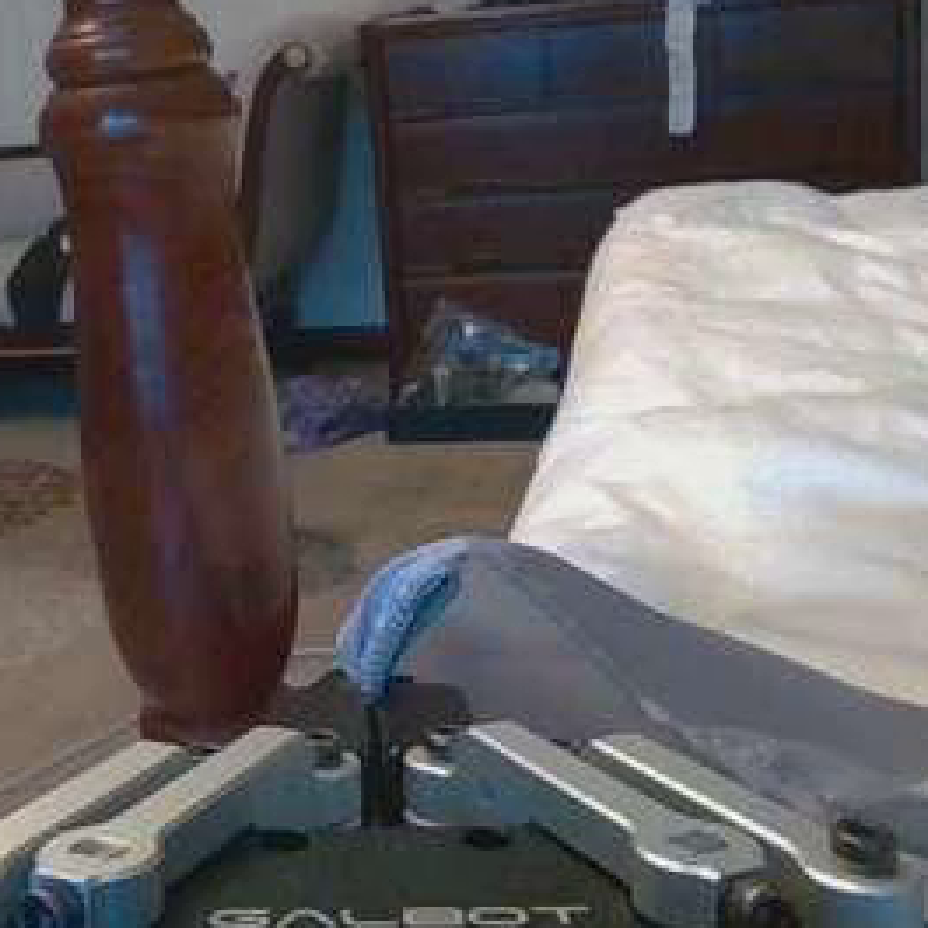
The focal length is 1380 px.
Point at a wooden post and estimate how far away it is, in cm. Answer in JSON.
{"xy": [141, 127], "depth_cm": 59.5}
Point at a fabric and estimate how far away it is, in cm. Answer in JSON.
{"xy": [919, 442], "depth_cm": 65.3}
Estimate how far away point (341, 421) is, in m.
3.127
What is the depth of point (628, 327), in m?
1.024
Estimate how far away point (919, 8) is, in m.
2.792
